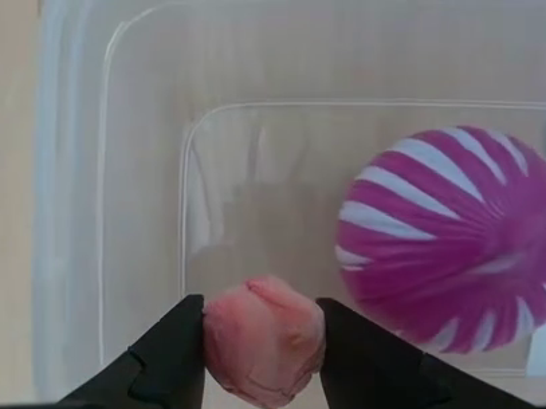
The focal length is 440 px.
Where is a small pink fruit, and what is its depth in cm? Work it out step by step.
Position in the image: (263, 341)
Edges: (206, 304), (313, 373)
Size in the image = sqrt((313 - 206)**2 + (373 - 304)**2) = 127 px
Real size ~ 2.7 cm
Distance from the camera = focal length * real size / size in the image = 440 * 2.7 / 127 = 9.4 cm
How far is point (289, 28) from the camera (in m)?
0.134
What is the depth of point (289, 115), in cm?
13.5
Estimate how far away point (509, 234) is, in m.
0.089
